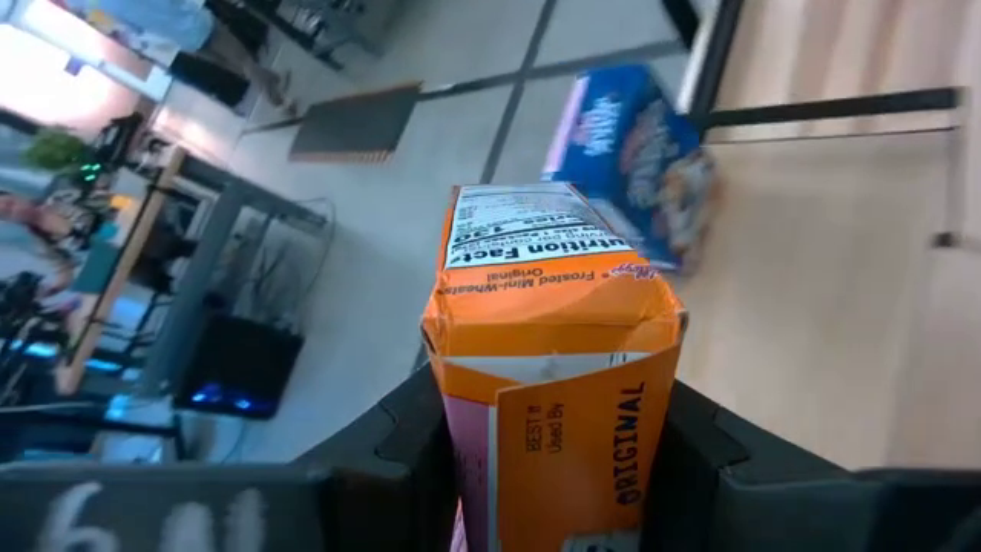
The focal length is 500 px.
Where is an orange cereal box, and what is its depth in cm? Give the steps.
Pixel: (554, 319)
Opposite edges: (433, 367), (675, 367)
Apparent size = 675 - 433 = 242 px
True size ≈ 3.2 cm
Depth = focal length * true size / apparent size = 500 * 3.2 / 242 = 6.6 cm
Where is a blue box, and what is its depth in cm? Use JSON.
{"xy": [624, 152], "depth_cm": 23.8}
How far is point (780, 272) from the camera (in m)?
0.281
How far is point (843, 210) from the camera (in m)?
0.271
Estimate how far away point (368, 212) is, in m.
2.739
